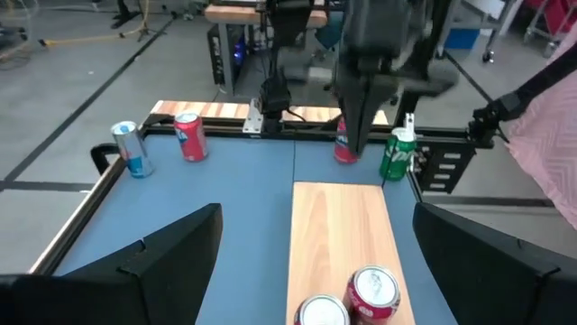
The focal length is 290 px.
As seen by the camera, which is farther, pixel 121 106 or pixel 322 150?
pixel 121 106

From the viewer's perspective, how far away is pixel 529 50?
13.144ft

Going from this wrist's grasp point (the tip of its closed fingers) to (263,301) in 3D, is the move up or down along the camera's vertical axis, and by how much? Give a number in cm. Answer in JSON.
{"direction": "down", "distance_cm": 21.6}

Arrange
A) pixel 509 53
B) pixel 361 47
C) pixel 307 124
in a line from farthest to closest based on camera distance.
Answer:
pixel 509 53
pixel 307 124
pixel 361 47

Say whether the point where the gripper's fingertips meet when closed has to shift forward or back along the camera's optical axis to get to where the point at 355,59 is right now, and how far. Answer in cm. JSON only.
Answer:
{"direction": "forward", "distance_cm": 18.8}

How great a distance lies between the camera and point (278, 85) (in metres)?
0.74

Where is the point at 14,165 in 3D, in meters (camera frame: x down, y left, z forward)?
(0.003, 1.897, 1.984)

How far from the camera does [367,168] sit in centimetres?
77.4

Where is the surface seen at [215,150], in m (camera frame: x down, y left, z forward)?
(-0.041, 0.211, 0.810)

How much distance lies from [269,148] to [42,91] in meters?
3.05

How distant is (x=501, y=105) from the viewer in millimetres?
734

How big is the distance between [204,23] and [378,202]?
15.181 ft

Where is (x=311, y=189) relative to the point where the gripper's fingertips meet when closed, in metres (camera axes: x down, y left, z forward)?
(0.033, -0.034, 0.529)

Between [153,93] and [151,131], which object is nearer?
[151,131]

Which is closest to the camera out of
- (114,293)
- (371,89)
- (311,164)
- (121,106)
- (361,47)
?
(114,293)

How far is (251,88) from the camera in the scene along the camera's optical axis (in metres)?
2.56

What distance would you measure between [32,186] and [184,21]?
11.569 feet

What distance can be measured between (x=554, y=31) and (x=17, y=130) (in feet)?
20.08

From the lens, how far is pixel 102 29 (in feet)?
13.20

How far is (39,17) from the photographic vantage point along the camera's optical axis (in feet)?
14.13

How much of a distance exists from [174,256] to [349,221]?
0.53 m

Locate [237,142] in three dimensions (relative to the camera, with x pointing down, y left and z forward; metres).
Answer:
(-0.066, 0.154, 0.839)

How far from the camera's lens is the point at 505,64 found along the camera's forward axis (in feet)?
11.77

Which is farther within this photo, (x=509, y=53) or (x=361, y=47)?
(x=509, y=53)

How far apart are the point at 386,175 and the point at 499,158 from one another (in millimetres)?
2028

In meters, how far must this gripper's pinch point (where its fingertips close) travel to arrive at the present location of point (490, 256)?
0.06

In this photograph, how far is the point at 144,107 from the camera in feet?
8.47
